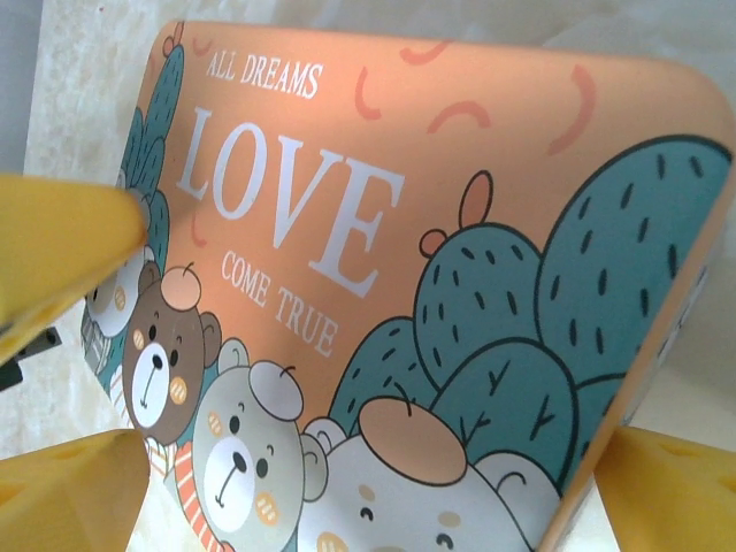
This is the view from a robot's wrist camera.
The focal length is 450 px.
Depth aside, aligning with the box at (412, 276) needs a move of 7 millimetres to the right and 38 millimetres up.
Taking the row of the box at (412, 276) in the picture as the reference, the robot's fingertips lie below it.
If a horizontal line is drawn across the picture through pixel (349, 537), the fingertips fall above it.
